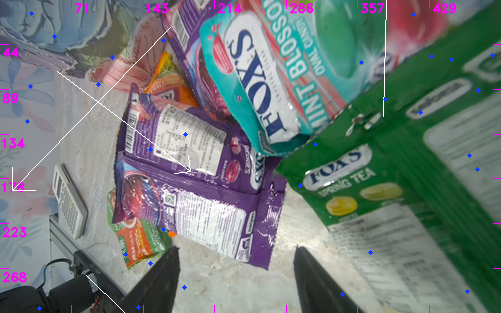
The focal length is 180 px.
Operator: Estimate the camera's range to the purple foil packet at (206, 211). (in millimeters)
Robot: 155
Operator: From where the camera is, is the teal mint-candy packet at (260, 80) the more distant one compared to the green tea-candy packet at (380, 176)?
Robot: Yes
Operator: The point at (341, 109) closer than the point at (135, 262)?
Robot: Yes
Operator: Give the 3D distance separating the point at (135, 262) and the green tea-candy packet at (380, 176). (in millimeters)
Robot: 332
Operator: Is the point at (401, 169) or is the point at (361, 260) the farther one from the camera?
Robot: point at (361, 260)
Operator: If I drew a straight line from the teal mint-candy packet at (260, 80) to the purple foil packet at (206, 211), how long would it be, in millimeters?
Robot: 109
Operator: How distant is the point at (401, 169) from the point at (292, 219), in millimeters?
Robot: 90
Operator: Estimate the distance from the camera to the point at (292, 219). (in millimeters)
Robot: 157
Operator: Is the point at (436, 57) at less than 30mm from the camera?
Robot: No
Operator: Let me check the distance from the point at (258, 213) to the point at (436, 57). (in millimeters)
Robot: 139
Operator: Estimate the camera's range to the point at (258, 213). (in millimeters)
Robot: 156
